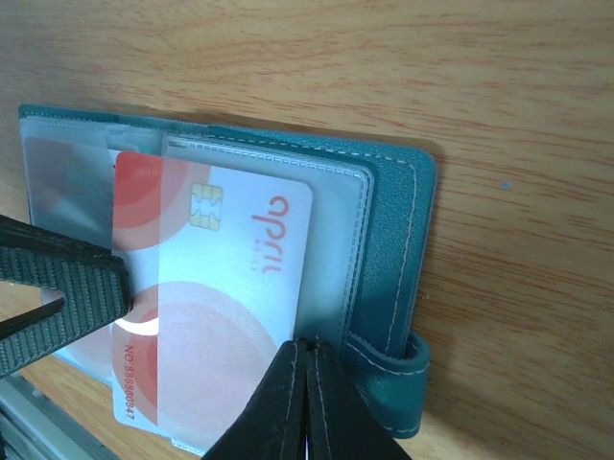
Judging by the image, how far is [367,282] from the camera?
0.085 metres

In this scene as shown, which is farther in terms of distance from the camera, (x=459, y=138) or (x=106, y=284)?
(x=106, y=284)

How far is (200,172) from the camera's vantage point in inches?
3.60

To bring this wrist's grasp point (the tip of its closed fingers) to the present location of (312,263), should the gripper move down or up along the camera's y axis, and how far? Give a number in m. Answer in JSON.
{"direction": "up", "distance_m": 0.026}

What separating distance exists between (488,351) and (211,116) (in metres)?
0.089

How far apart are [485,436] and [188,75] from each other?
11.7cm

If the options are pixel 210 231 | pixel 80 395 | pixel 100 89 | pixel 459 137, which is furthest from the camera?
pixel 80 395

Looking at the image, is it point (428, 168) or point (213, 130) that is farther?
point (213, 130)

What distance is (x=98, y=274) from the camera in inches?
3.87

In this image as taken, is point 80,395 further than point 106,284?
Yes

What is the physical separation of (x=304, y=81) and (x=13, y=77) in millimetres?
135

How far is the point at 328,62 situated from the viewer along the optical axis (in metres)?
0.082

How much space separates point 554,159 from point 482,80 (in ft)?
0.063

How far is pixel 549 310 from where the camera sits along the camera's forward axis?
0.072 metres

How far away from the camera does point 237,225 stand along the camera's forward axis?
0.090m

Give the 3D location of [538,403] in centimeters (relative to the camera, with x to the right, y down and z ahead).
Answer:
(4.8, 3.6, 7.7)

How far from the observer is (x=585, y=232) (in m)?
0.066

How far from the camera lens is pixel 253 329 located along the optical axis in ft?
0.310

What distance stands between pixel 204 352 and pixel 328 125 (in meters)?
0.067

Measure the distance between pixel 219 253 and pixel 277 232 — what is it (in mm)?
17

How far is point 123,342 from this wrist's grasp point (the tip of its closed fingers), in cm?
5.9

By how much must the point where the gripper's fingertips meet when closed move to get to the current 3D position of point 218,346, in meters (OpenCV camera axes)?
(-0.023, -0.002, 0.004)

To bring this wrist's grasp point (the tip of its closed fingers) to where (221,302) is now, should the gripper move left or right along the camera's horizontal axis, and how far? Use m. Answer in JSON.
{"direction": "left", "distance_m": 0.022}

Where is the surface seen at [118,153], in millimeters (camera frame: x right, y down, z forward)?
(-53, -21, 108)

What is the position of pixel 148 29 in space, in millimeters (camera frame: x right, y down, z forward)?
(-45, -57, 107)

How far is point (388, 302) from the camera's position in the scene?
0.274 ft

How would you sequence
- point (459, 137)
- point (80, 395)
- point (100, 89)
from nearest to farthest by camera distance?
point (459, 137) < point (100, 89) < point (80, 395)
